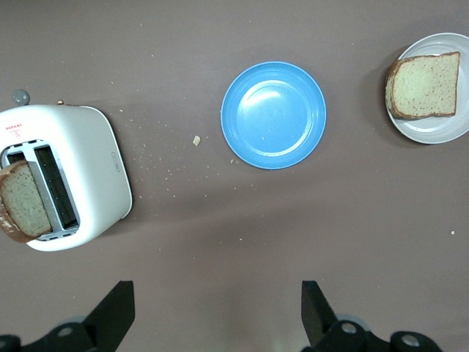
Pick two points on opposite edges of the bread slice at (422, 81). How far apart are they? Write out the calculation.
Real span ≈ 10.9 cm
Edges: (421, 56), (425, 116)
Span in pixels = √((425 − 421)² + (116 − 56)²) = 60 px
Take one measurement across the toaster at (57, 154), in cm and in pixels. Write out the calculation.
Real span ≈ 21.3 cm
Edges: (41, 104), (87, 241)
Span in pixels = √((87 − 41)² + (241 − 104)²) = 145 px
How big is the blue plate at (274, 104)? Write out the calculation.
Real span ≈ 20.0 cm
Edges: (273, 61), (273, 169)
Span in pixels = 169 − 61 = 108 px
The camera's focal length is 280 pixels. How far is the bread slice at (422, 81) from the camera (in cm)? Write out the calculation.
Depth = focal length × real span ÷ span in pixels = 280 × 10.9 ÷ 60 = 50.9 cm
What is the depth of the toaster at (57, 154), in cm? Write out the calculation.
Depth = focal length × real span ÷ span in pixels = 280 × 21.3 ÷ 145 = 41.1 cm
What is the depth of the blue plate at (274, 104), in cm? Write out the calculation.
Depth = focal length × real span ÷ span in pixels = 280 × 20.0 ÷ 108 = 51.9 cm
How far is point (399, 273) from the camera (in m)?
0.622
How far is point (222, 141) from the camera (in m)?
0.567
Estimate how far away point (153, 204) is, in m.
0.592
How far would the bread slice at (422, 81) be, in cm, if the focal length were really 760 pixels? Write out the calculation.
Depth = focal length × real span ÷ span in pixels = 760 × 10.9 ÷ 60 = 138.1 cm
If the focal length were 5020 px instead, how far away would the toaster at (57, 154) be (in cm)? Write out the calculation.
Depth = focal length × real span ÷ span in pixels = 5020 × 21.3 ÷ 145 = 737.4 cm
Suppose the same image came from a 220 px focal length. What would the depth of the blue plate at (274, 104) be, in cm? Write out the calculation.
Depth = focal length × real span ÷ span in pixels = 220 × 20.0 ÷ 108 = 40.7 cm
